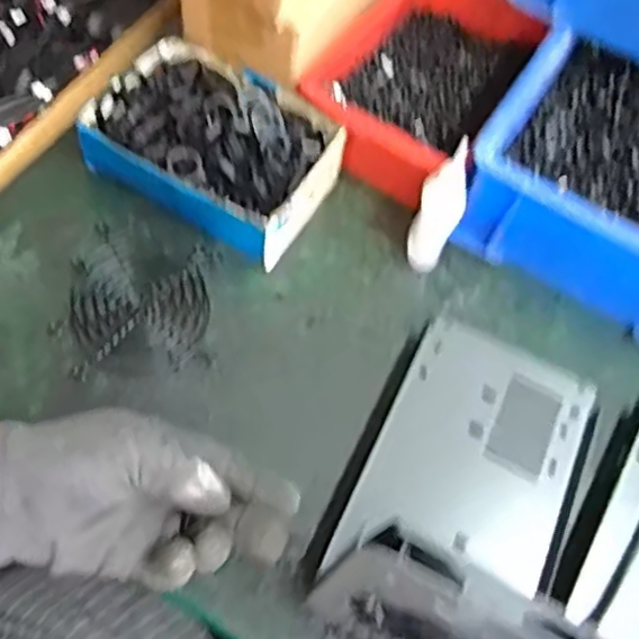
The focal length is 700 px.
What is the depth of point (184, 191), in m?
0.459
